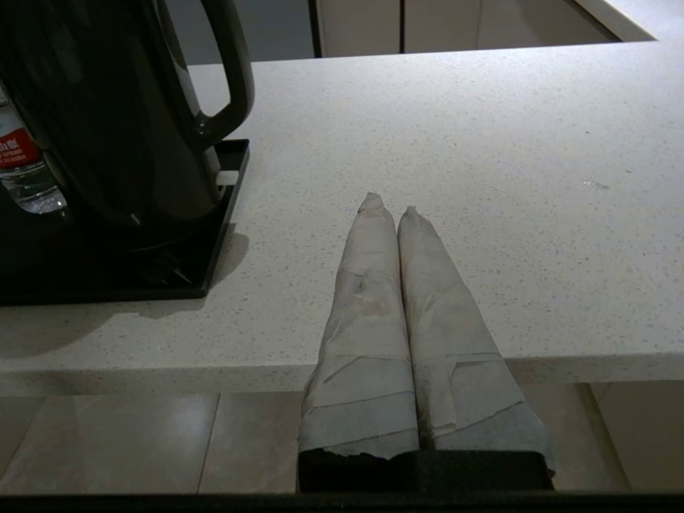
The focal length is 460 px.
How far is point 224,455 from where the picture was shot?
1127 millimetres

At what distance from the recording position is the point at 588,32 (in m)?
1.097

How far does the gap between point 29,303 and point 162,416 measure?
36.14 inches

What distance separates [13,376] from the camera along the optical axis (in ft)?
1.142

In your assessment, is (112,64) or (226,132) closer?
(112,64)

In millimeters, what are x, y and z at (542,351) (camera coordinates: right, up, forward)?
(141, -67, 313)

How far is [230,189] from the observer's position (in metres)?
0.448

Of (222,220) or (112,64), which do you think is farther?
(222,220)

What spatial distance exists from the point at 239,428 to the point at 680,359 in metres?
1.063

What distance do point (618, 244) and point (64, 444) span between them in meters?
1.331

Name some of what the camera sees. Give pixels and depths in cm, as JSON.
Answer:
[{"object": "kettle", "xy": [98, 107], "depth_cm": 32.7}, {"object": "tray", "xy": [6, 264], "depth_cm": 43.1}]

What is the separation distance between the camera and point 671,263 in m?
0.360

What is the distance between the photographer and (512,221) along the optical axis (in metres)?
0.410

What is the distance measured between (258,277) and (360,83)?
377mm

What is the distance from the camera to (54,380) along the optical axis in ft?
1.139

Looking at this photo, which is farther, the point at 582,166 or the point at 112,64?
the point at 582,166

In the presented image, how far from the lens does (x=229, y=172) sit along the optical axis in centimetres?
46.0

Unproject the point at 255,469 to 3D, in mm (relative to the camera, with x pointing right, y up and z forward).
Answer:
(-205, -511, 1101)
